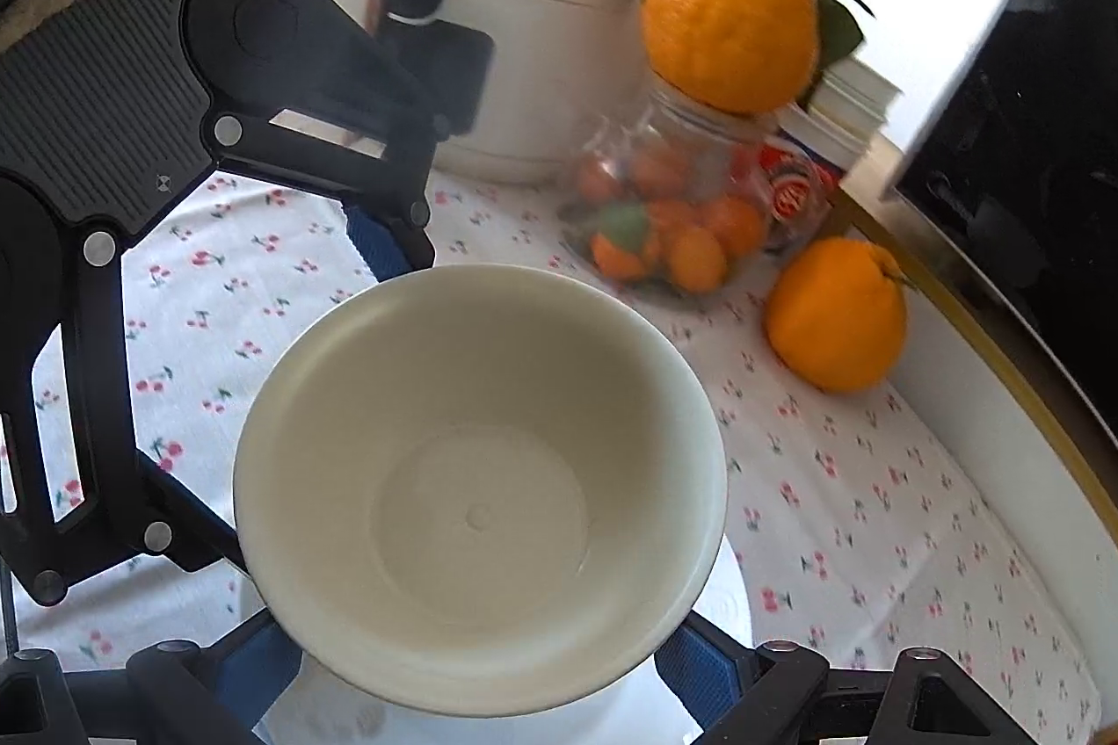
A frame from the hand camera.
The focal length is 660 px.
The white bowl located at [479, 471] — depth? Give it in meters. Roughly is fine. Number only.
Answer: 0.16
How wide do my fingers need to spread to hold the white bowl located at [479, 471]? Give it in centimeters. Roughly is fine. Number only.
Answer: 10
